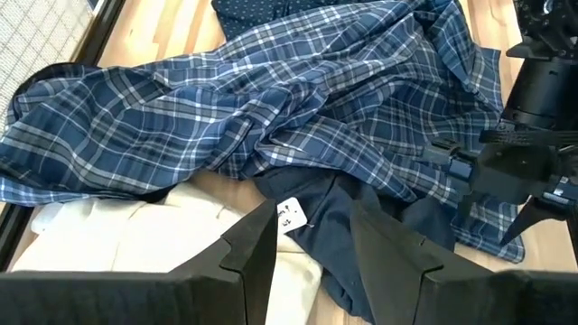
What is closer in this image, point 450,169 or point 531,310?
point 531,310

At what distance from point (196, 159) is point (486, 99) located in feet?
1.415

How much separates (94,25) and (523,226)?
65.6cm

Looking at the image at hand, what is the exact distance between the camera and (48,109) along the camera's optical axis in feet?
1.088

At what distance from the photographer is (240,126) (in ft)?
1.106

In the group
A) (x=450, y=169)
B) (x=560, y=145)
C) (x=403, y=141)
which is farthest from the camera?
(x=403, y=141)

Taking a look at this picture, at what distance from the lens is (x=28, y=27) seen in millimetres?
371

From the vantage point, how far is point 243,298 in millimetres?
57

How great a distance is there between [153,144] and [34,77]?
0.195 metres

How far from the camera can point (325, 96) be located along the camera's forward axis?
1.177 ft

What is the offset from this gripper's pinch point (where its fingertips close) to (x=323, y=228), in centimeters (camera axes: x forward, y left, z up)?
(23.3, -2.8, -5.5)

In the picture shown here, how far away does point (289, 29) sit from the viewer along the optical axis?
44.2cm

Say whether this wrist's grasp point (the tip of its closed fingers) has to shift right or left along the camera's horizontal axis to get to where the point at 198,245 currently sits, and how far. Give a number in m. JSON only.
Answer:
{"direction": "left", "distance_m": 0.107}

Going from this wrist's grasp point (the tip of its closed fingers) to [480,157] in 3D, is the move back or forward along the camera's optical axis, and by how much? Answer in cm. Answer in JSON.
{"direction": "forward", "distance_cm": 16.6}

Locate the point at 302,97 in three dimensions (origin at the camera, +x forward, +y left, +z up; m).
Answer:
(0.350, -0.013, 0.081)

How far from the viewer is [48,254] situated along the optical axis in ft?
0.988

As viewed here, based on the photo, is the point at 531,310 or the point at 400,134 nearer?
the point at 531,310

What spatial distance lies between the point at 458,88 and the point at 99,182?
20.18 inches

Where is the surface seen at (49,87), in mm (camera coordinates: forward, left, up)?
(364, 305, 99)

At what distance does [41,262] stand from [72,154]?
0.116 metres

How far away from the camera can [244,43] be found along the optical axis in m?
0.430

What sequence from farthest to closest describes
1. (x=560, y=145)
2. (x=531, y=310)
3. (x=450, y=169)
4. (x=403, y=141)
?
(x=403, y=141), (x=450, y=169), (x=560, y=145), (x=531, y=310)

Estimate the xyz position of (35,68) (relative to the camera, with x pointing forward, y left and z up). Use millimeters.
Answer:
(388, 343, 131)

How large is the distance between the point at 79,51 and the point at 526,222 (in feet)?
2.093

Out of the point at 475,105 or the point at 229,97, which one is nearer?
the point at 229,97

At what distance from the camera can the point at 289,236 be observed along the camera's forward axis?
36.4cm

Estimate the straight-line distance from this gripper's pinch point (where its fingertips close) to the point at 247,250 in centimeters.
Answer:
4.7
